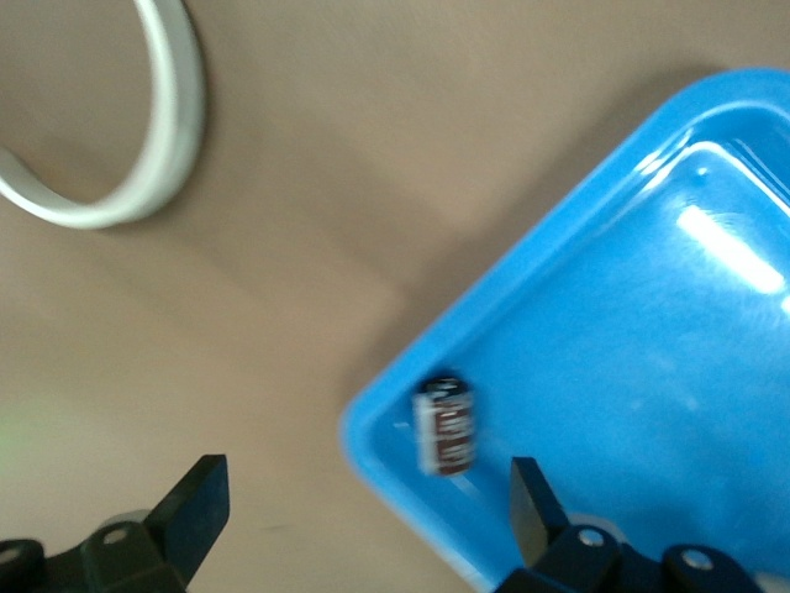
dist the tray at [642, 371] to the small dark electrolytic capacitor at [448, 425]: 102 millimeters
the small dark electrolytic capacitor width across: 31 millimeters
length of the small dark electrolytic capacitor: 54 millimeters
